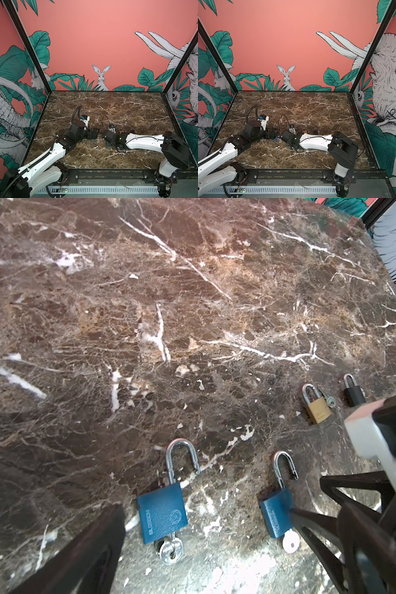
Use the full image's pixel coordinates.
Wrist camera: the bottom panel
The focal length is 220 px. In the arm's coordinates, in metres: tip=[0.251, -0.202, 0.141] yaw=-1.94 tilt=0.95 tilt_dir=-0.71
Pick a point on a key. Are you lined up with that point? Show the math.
Key: at (170, 551)
Spot straight below the gripper: (169, 506)
Error right in the picture ≈ 0.005 m
Error up in the picture ≈ -0.032 m
Picture right, in the arm's axes = (cos(yaw), sin(yaw)) = (cos(-1.94), sin(-1.94)) = (-0.361, -0.933)
Picture up, in the arm's axes = (-sin(yaw), cos(yaw)) = (0.933, -0.361)
Move = error right × picture right + error up × picture up = 0.005 × (-0.361, -0.933) + (-0.032) × (0.933, -0.361) = (-0.032, 0.007) m
New position = tip + move = (0.251, -0.202) + (-0.032, 0.007) = (0.219, -0.195) m
Length of the move = √((-0.032)² + 0.007²) = 0.033 m
Lined up (within 0.02 m)? 0.033 ≥ 0.02, so no
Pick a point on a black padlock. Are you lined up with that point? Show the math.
Black padlock: at (353, 393)
Spot straight below the gripper: (169, 506)
Error right in the picture ≈ 0.269 m
Error up in the picture ≈ 0.139 m
Picture right, in the arm's axes = (cos(yaw), sin(yaw)) = (cos(-1.94), sin(-1.94)) = (-0.361, -0.933)
Picture up, in the arm's axes = (-sin(yaw), cos(yaw)) = (0.933, -0.361)
Move = error right × picture right + error up × picture up = 0.269 × (-0.361, -0.933) + 0.139 × (0.933, -0.361) = (0.033, -0.301) m
New position = tip + move = (0.251, -0.202) + (0.033, -0.301) = (0.284, -0.503) m
Length of the move = √(0.033² + (-0.301)²) = 0.303 m
Lined up (within 0.02 m)? 0.303 ≥ 0.02, so no
